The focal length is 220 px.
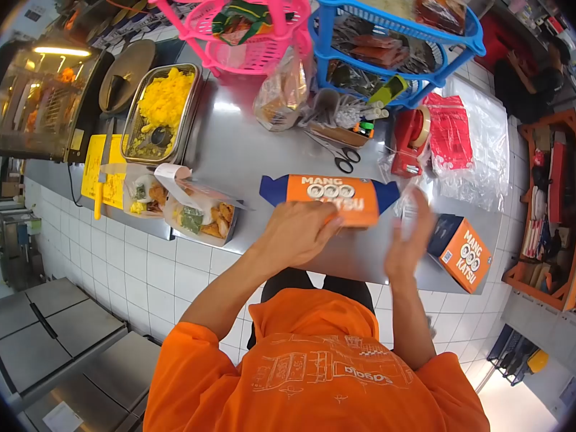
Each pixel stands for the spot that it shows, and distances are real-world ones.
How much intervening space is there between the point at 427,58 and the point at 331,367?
0.57 metres

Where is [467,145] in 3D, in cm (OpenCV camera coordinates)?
(47.4, -18.6, 41.8)

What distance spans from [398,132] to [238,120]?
0.42 m

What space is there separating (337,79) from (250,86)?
26.6 cm

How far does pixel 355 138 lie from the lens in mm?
463

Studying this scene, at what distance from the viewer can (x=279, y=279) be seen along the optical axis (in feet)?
2.71

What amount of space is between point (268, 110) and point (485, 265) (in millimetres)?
637

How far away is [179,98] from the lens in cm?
47.2

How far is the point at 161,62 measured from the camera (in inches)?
20.05

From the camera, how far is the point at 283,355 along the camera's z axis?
0.949 feet

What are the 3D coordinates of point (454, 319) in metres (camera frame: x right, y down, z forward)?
(1.403, 0.880, 1.317)

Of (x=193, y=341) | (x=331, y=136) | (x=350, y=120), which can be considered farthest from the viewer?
(x=331, y=136)

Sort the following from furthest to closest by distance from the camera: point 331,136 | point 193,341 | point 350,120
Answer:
point 331,136 > point 350,120 > point 193,341

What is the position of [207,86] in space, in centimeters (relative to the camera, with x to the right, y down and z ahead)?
(-24.4, -38.7, 55.0)

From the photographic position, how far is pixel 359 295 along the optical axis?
2.360 feet

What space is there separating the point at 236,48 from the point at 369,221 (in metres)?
0.53

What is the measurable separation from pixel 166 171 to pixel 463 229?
61.9cm

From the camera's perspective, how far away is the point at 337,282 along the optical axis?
0.80 metres

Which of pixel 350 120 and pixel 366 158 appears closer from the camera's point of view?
pixel 350 120

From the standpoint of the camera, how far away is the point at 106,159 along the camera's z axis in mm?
572

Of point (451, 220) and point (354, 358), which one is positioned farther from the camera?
point (451, 220)

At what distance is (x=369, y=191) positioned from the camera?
0.40 meters
